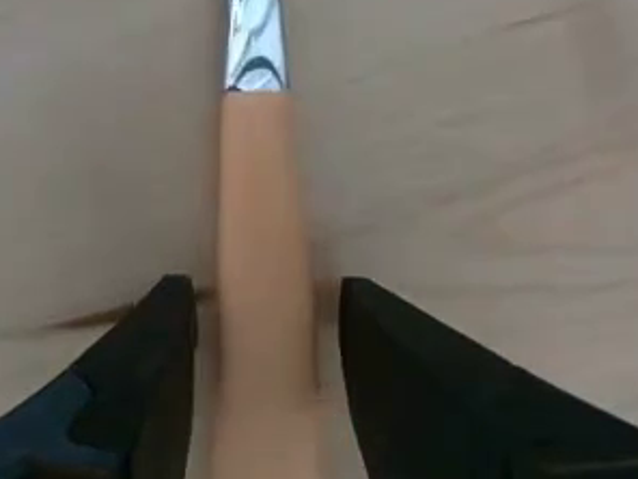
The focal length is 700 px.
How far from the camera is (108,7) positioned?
3.74 inches

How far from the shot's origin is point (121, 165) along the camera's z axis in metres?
0.10

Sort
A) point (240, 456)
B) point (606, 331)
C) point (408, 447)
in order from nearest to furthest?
point (408, 447) → point (240, 456) → point (606, 331)

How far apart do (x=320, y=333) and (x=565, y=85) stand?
0.06m

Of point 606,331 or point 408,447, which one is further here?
point 606,331

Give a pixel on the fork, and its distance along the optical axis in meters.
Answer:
[264,184], 0.102 meters

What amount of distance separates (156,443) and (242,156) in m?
0.04

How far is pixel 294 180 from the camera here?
10.4 centimetres

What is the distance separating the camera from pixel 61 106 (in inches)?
3.75

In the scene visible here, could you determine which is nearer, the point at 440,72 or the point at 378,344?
the point at 378,344

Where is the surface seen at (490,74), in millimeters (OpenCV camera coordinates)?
(26, -26, 113)

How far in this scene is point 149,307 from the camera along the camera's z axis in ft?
0.30

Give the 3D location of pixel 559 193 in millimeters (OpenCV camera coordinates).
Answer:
(38, -8, 120)

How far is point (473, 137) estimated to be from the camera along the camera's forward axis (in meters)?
0.11

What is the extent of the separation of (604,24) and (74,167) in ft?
0.28

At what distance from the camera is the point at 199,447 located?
0.11m

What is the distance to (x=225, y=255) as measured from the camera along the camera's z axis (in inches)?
4.06
